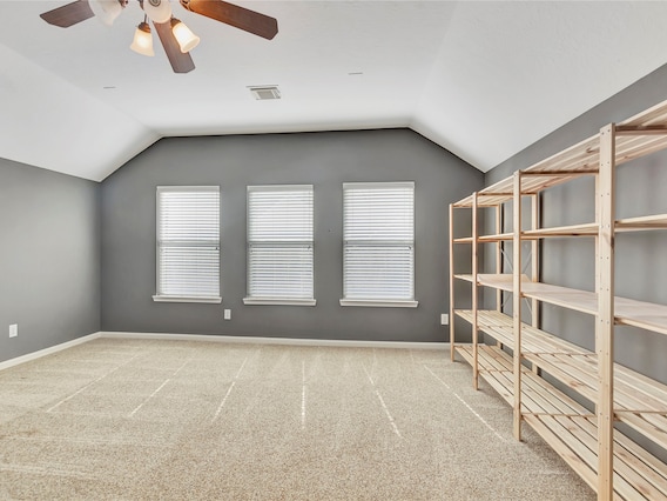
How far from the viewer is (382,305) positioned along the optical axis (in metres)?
4.24

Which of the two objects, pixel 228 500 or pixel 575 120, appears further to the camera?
pixel 575 120

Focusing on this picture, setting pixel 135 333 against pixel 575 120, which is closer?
pixel 575 120

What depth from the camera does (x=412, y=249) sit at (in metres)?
4.23

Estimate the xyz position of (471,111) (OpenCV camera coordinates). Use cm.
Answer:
(124, -126, 312)

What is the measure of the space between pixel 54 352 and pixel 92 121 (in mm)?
2725

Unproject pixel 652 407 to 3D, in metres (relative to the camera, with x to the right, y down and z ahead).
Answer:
(1.35, 0.67, 1.50)

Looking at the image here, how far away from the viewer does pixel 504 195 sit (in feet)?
10.2

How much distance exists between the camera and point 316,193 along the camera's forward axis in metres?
4.31

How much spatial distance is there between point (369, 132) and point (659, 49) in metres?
2.85

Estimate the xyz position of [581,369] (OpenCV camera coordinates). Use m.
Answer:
(1.39, 0.67, 1.96)

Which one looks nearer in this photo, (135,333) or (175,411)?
(175,411)

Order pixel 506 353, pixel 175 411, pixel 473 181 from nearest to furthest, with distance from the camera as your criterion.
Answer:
pixel 175 411 → pixel 506 353 → pixel 473 181

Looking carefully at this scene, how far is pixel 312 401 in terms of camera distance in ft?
9.08

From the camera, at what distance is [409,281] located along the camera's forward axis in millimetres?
4251

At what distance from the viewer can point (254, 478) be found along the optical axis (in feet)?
6.00

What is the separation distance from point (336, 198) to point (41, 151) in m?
3.30

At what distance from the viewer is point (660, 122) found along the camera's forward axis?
4.51ft

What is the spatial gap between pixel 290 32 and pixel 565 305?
2.43 metres

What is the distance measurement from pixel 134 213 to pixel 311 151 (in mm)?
2581

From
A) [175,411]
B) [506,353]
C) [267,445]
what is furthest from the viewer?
[506,353]

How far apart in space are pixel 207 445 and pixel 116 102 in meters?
3.43

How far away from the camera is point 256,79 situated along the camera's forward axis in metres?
3.02
